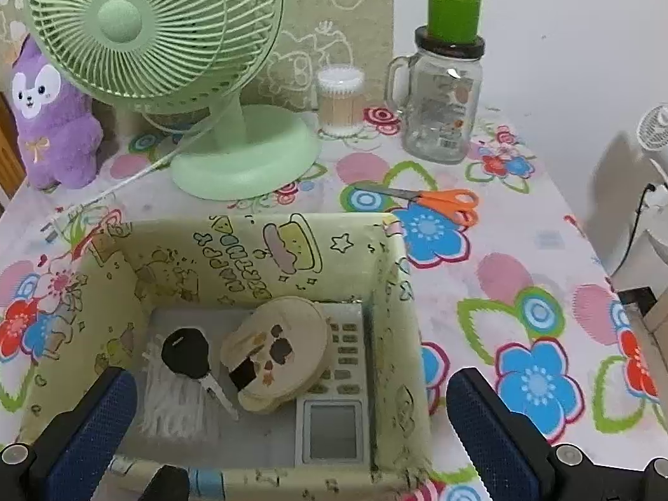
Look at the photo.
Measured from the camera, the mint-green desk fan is 21 cm away.
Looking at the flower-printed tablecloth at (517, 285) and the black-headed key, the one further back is the flower-printed tablecloth.
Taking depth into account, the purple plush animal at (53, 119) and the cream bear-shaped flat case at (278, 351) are 39 cm apart.
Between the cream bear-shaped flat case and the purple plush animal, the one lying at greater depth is the purple plush animal.
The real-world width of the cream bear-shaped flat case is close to 7 cm.
